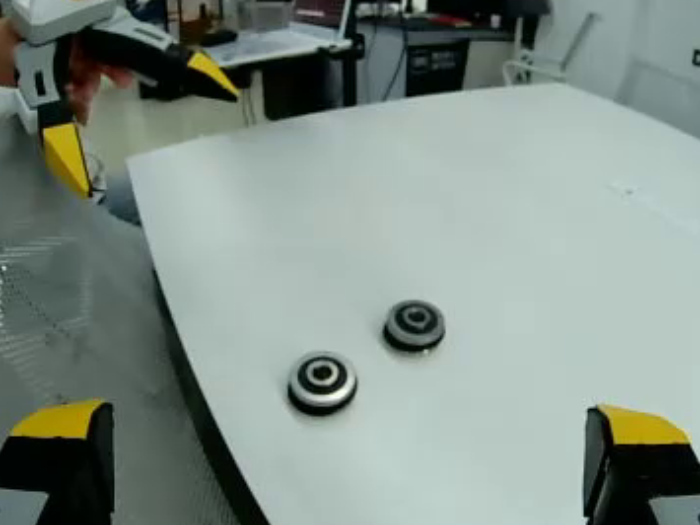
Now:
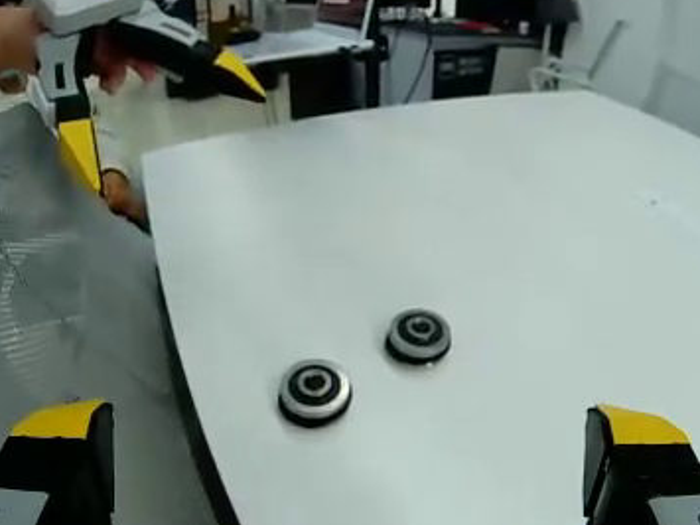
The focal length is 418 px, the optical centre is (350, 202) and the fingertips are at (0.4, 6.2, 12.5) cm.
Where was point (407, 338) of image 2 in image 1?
[404, 327]
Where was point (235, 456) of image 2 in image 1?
[250, 446]
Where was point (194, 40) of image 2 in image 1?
[167, 44]
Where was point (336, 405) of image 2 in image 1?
[343, 394]
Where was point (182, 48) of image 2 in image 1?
[156, 52]
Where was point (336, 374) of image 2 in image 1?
[342, 364]
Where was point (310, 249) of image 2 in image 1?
[302, 245]
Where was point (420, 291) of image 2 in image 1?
[412, 282]
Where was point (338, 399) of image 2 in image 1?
[344, 388]
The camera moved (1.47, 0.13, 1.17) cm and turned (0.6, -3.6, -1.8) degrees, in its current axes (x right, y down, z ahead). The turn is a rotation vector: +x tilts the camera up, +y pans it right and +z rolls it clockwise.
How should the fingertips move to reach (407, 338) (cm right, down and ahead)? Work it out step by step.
Match in image 1: (404, 327)
Lens distortion: small
With the camera's turn undone = (404, 327) rotated by (-0.6, 3.6, 1.8) degrees = (427, 335)
Parallax in x = 427 − 407 = 20 px
Pixels from centre = 427 − 350 = 77 px
Depth = (focal length × move right − pixels from centre × move ahead) / parallax = (418 × 1.47 − 77 × 1.17) / 20 = (614.46 − 90.09) / 20 = 524.37 / 20 = 26.2 cm
Right of the camera ≈ 3.7 cm
Down from the camera ≈ 8.9 cm
From the fingertips = (right, down, depth) − fingertips = (3.7, 8.9, 26.2) − (0.4, 6.2, 12.5) = (3.3, 2.7, 13.7) cm
Between the fingers? no
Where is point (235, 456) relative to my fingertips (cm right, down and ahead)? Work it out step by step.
Match in image 1: (250, 446)
Lens distortion: noticeable, but triangulation still works here
With the camera's turn undone = (250, 446) rotated by (-0.6, 3.6, 1.8) degrees = (269, 446)
Parallax in x = 269 − 235 = 34 px
Pixels from centre = 269 − 350 = -81 px
Depth = (focal length × move right − pixels from centre × move ahead) / parallax = (418 × 1.47 − (-81) × 1.17) / 34 = (614.46 − (-94.77)) / 34 = 709.23 / 34 = 20.9 cm
Right of the camera ≈ -6.8 cm
Down from the camera ≈ 15.1 cm
From the fingertips = (right, down, depth) − fingertips = (-6.8, 15.1, 20.9) − (0.4, 6.2, 12.5) = (-7.2, 8.9, 8.4) cm
Between the fingers? no
